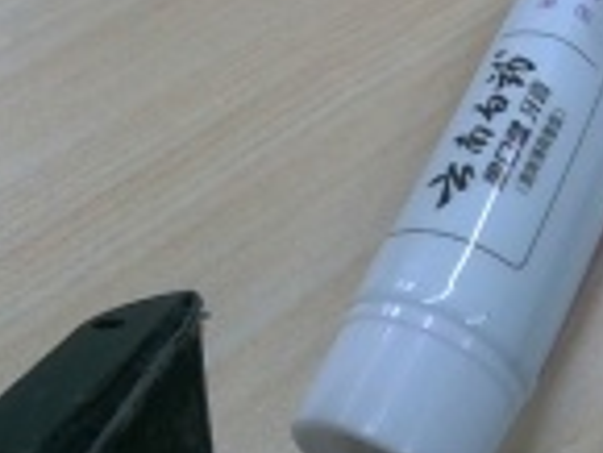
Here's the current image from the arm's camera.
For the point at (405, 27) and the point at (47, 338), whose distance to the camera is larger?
the point at (405, 27)
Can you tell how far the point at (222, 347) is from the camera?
It's roughly 152 mm from the lens.
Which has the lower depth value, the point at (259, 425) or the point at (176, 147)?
The point at (259, 425) is nearer the lens.
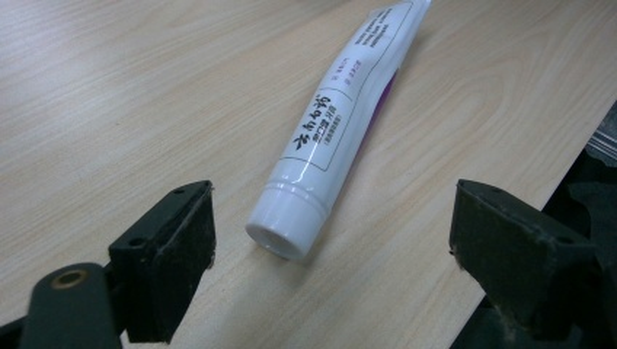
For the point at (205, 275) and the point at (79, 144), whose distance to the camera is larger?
the point at (79, 144)
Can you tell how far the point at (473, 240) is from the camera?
It's roughly 86 mm from the lens.
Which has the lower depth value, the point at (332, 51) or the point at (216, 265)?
The point at (216, 265) is nearer the lens.
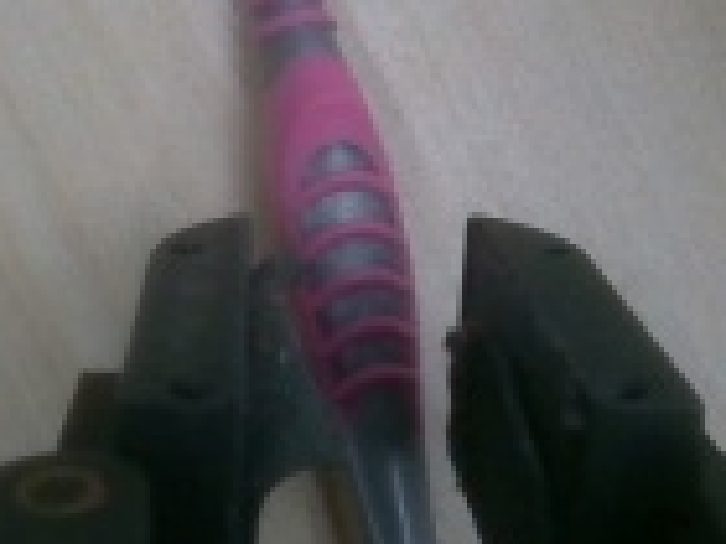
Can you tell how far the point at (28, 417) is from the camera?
It's roughly 118 mm from the lens.
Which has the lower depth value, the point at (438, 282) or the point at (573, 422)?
The point at (573, 422) is nearer the lens.
